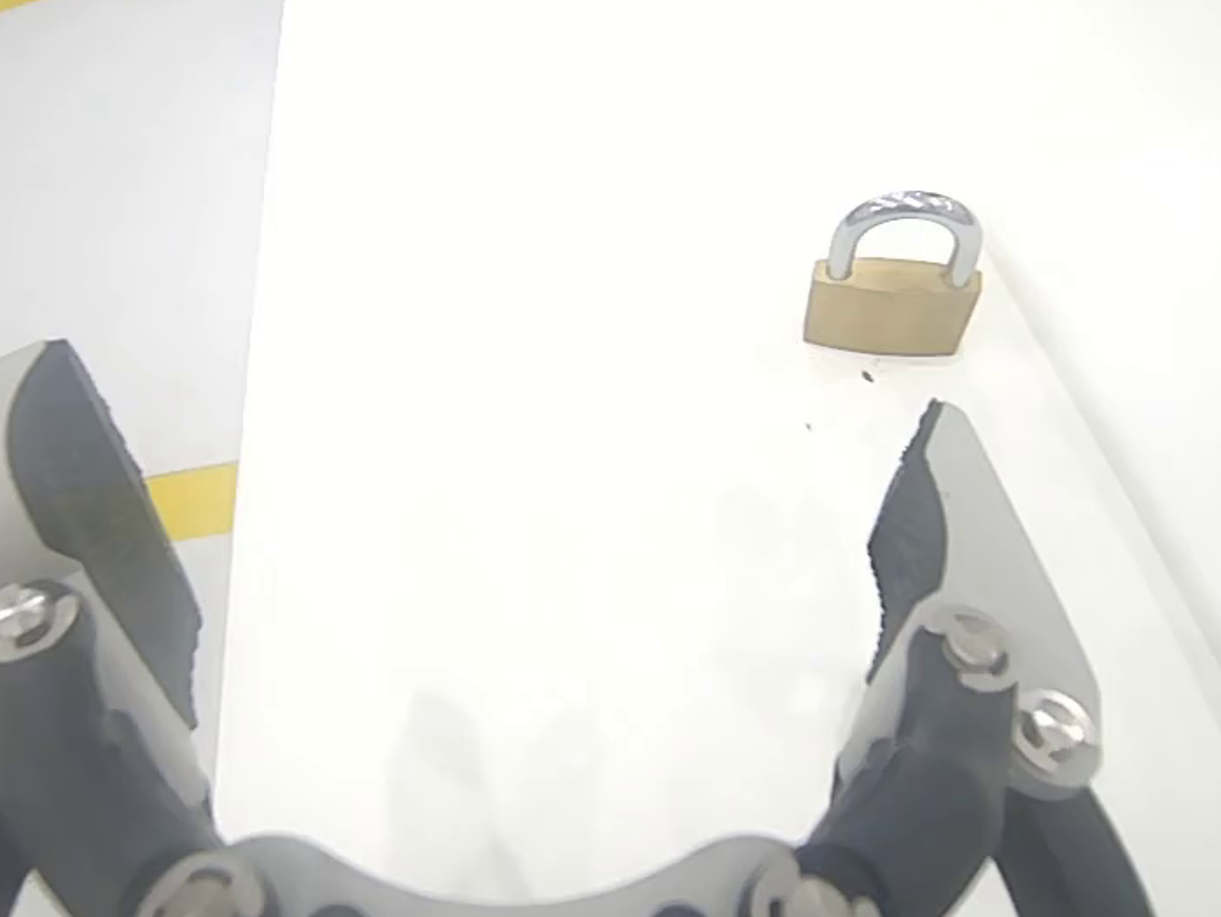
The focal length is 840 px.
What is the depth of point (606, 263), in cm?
29.7
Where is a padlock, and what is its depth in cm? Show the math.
Location: (894, 300)
Endpoints: (820, 260), (982, 285)
Size in pixels = √((982 − 820)² + (285 − 260)²) = 164 px
Real size ≈ 4.5 cm
Distance from the camera = focal length × real size / size in pixels = 840 × 4.5 / 164 = 23.0 cm
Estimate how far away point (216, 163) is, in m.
1.486
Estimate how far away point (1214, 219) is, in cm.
25.7
